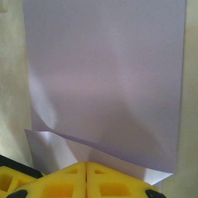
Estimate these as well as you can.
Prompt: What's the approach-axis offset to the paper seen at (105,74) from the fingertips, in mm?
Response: 15

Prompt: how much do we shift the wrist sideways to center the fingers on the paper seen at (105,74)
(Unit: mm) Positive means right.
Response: 8

